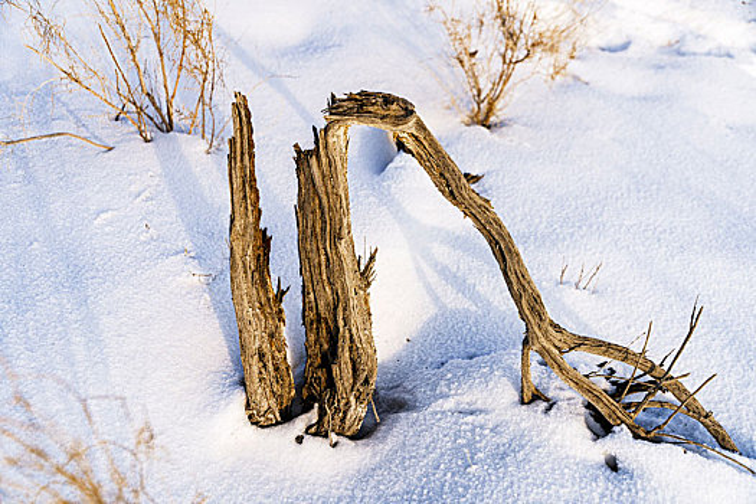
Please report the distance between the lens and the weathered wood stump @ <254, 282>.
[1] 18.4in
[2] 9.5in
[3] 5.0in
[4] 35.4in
[4] 35.4in
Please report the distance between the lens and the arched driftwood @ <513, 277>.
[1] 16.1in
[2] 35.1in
[2] 35.1in
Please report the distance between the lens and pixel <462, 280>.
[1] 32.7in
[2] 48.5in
[2] 48.5in
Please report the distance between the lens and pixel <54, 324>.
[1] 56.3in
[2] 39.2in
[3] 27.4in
[2] 39.2in
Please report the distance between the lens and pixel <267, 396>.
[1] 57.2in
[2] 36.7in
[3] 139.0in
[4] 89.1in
[2] 36.7in
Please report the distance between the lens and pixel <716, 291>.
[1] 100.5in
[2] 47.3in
[2] 47.3in
